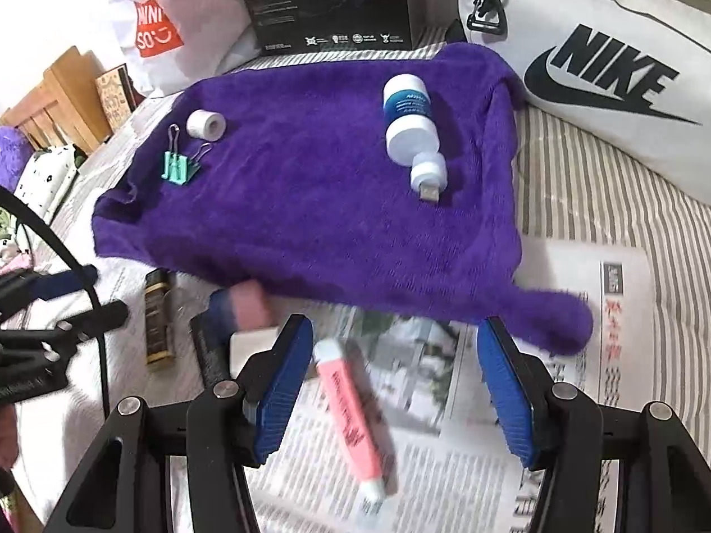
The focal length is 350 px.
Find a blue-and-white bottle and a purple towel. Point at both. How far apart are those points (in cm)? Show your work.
Blue-and-white bottle: pixel (410, 122), depth ≈ 21.9 cm
Purple towel: pixel (299, 200), depth ≈ 24.0 cm
Offset across the image ≈ 9.3 cm
Depth offset = 24.0 - 21.9 = 2.1 cm
Total distance = √(offset across the image² + depth offset²) = √(9.3² + 2.1²) = 9.5 cm
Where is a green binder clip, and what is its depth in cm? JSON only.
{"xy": [178, 167], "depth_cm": 26.7}
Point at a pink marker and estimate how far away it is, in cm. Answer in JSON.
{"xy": [352, 419], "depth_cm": 14.8}
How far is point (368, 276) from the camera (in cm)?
16.3
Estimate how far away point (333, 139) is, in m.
0.27
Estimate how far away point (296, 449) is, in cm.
14.9
